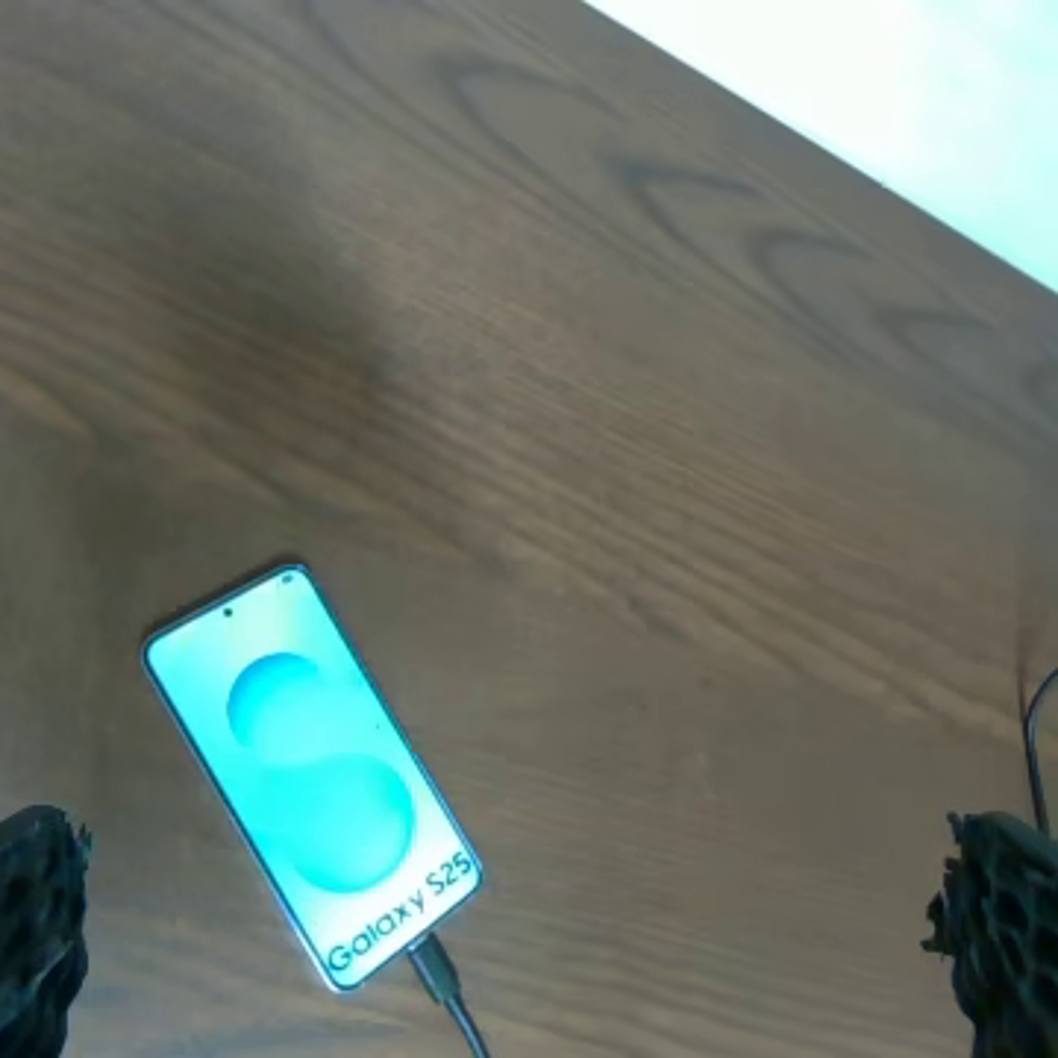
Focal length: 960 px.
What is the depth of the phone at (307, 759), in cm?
35.3
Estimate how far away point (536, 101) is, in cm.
50.4
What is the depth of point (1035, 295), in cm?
68.5
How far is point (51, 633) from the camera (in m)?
0.330
